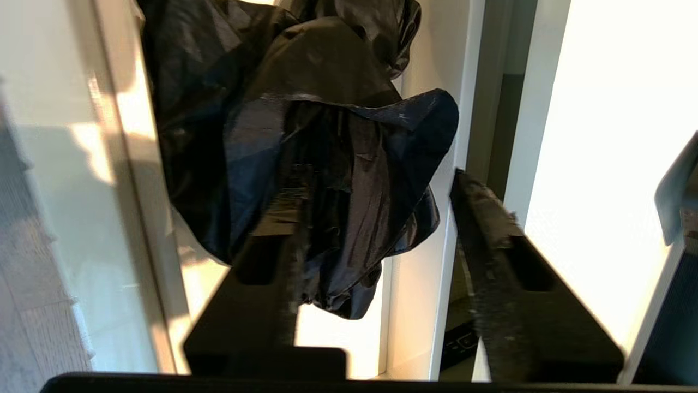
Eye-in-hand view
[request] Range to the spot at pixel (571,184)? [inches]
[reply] 8.5 in
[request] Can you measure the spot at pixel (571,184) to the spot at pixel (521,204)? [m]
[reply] 0.041 m
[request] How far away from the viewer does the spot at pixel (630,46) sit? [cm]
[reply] 20.0 cm
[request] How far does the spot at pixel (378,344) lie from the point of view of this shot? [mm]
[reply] 352 mm
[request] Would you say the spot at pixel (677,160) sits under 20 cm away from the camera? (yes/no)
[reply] no
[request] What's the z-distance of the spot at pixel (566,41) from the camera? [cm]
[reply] 17.1 cm
